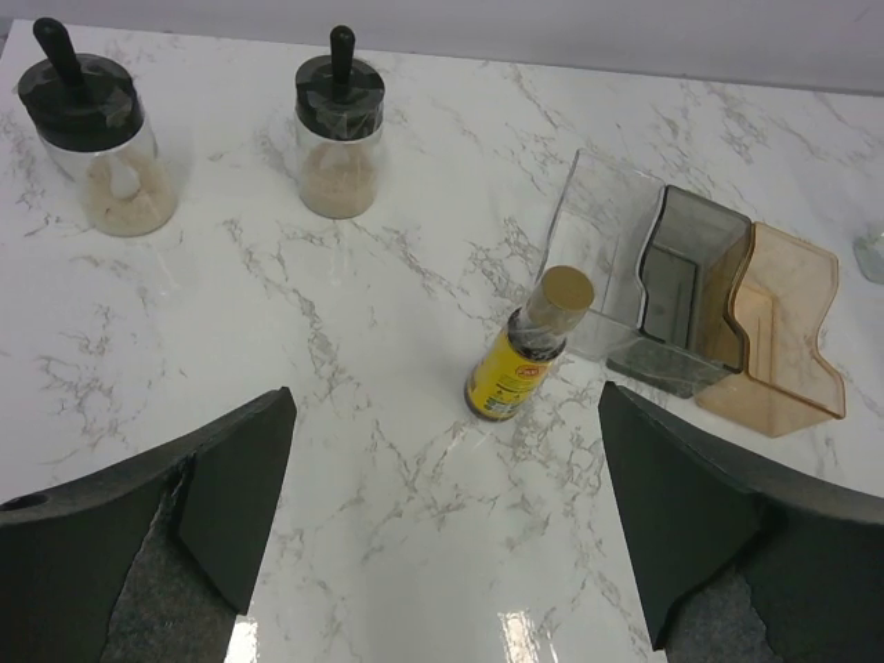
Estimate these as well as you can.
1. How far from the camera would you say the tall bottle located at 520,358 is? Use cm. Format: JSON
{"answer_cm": 31.2}
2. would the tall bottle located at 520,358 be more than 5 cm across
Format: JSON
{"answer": false}
